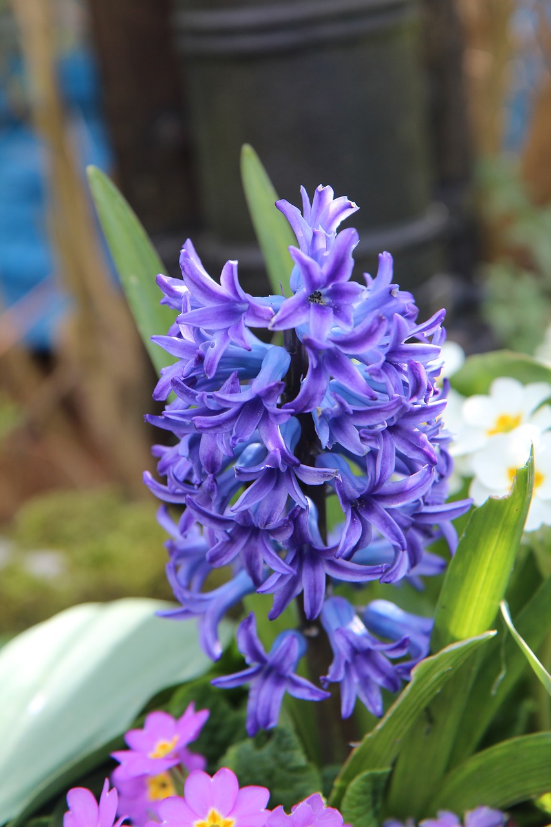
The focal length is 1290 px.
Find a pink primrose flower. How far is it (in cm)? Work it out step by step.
Position in the image: (161, 744)
Edges: (114, 775), (208, 714)
Apparent size = sqrt((208 - 114)**2 + (775 - 714)**2) = 112 px
Actual size ~ 3.0 cm
Depth = focal length * actual size / apparent size = 1290 * 3.0 / 112 = 34.6 cm
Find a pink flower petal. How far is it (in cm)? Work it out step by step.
Position in the image: (199, 792)
Edges: (195, 770), (203, 818)
Apparent size = sqrt((203 - 195)**2 + (818 - 770)**2) = 49 px
Actual size ~ 1.1 cm
Depth = focal length * actual size / apparent size = 1290 * 1.1 / 49 = 29.0 cm
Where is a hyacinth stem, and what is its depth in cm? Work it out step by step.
Position in the image: (314, 628)
Edges: (294, 331), (333, 761)
Apparent size = sqrt((333 - 294)**2 + (761 - 331)**2) = 432 px
Actual size ~ 11.5 cm
Depth = focal length * actual size / apparent size = 1290 * 11.5 / 432 = 34.3 cm
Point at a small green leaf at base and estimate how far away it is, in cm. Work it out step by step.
Position in the image: (274, 767)
Edges: (232, 746), (320, 789)
Apparent size = sqrt((320 - 232)**2 + (789 - 746)**2) = 98 px
Actual size ~ 2.6 cm
Depth = focal length * actual size / apparent size = 1290 * 2.6 / 98 = 34.2 cm
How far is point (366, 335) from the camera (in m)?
0.28
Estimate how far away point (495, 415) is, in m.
0.37
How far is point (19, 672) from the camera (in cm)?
38.4
